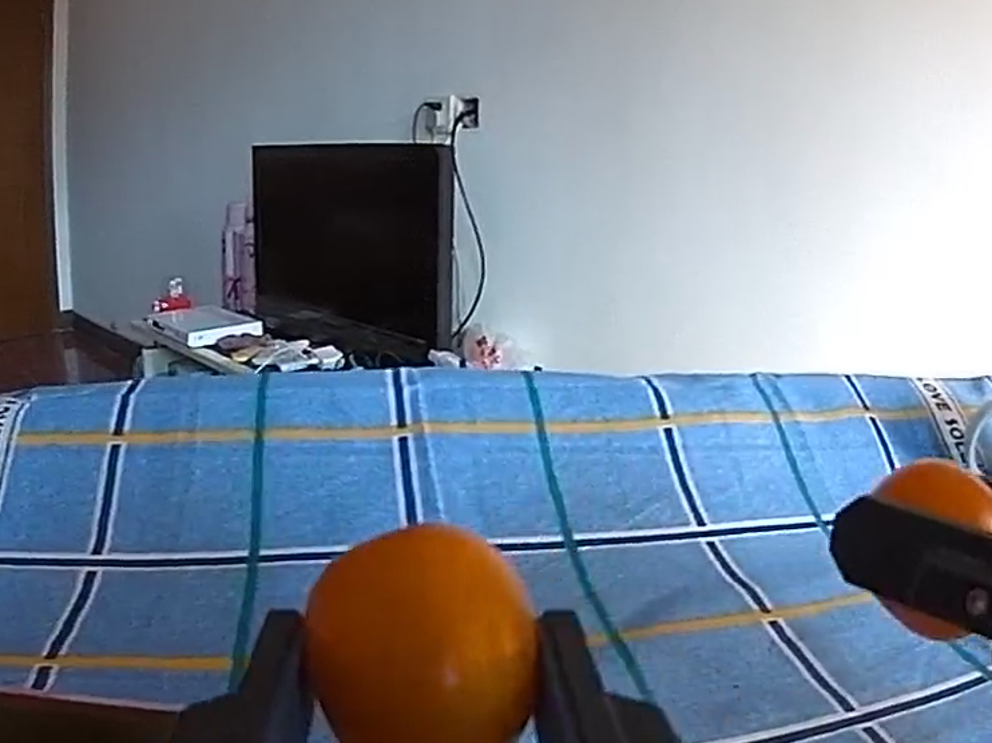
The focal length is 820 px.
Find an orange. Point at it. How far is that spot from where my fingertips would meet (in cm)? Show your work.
Where the fingertips would meet: at (419, 641), depth ~ 13.1 cm
Orange: at (421, 655), depth ~ 10.4 cm
Ahead = object depth - fingertip depth = 10.4 - 13.1 = -2.7 cm
Right of the fingertips ~ 0.0 cm
Down from the fingertips ~ -0.5 cm
Straight-line distance = sqrt(ahead**2 + right**2 + down**2) = sqrt((-2.7)**2 + 0.0**2 + (-0.5)**2) = 2.7 cm
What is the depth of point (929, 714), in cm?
26.5
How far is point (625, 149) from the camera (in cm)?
146.6
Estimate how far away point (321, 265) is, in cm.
200.0
